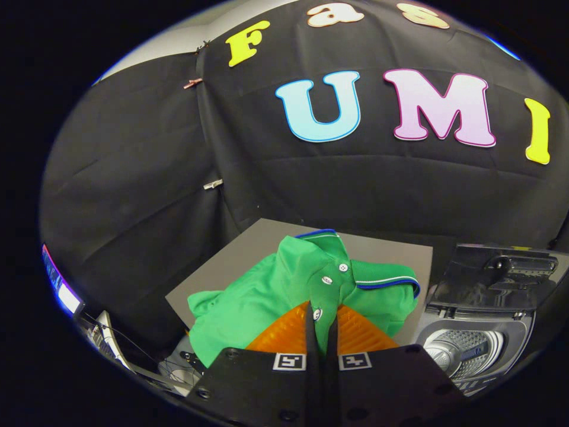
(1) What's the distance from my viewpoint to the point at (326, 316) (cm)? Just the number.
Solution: 10.9
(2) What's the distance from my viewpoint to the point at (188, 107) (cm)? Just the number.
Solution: 99.1
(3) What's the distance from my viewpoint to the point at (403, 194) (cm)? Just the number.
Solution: 65.8
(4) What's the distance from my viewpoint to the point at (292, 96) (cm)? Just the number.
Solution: 70.3
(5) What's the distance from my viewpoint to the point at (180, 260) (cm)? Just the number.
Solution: 106.2
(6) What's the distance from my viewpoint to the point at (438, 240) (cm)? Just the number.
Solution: 64.0
